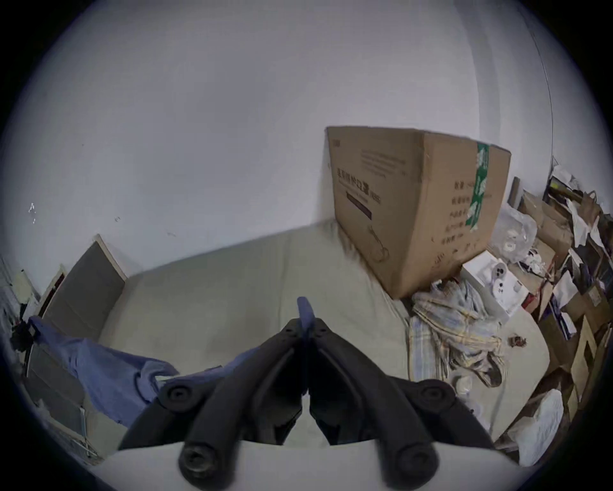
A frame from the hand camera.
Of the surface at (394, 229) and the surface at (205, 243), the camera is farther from the surface at (205, 243).
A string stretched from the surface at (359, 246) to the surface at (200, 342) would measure 716 millimeters.
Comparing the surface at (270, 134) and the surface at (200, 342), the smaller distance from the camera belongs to the surface at (200, 342).
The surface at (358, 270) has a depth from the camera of 669 millimeters.
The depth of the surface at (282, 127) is 697 millimeters.
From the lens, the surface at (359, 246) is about 751 millimeters away.
